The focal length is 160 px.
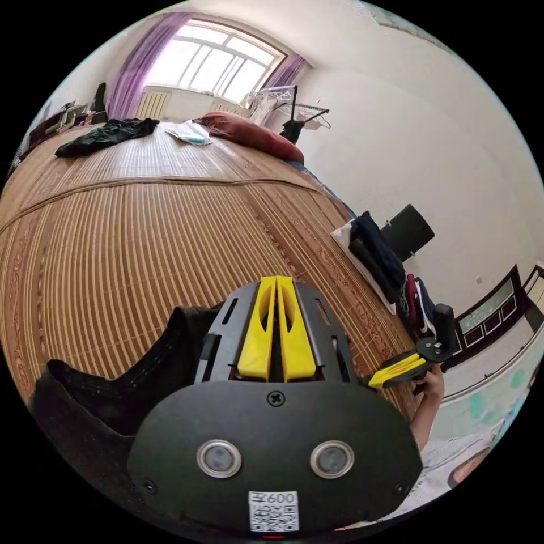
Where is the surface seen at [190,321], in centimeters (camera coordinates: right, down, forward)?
(-10.4, 5.5, 17.8)

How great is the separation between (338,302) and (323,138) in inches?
138.43

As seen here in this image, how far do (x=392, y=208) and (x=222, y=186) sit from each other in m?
2.784

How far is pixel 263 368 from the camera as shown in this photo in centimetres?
6.3

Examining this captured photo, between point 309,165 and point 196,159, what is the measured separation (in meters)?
3.215

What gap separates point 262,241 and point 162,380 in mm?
330

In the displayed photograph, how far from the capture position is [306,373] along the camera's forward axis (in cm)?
6.1

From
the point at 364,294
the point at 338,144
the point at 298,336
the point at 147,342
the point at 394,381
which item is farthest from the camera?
the point at 338,144

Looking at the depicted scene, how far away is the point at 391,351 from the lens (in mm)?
352

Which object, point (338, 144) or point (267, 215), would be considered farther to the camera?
point (338, 144)

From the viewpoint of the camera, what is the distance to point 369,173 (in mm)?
2107

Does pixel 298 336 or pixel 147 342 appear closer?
pixel 298 336

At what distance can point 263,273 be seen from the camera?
12.78 inches

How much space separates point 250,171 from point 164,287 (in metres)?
0.512

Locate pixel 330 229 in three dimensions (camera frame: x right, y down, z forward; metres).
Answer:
(0.211, -0.181, 0.570)

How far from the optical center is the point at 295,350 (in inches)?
2.78

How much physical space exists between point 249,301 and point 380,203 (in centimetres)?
302.1

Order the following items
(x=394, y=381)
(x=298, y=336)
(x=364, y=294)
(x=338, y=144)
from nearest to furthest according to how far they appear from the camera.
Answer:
(x=298, y=336), (x=394, y=381), (x=364, y=294), (x=338, y=144)

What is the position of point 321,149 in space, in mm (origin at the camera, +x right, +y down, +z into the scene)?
(939, -2527, 2509)

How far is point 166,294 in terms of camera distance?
0.202m

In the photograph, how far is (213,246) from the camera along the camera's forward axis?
0.296 m

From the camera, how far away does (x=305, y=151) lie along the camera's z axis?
273.7 centimetres

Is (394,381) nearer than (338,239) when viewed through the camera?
Yes
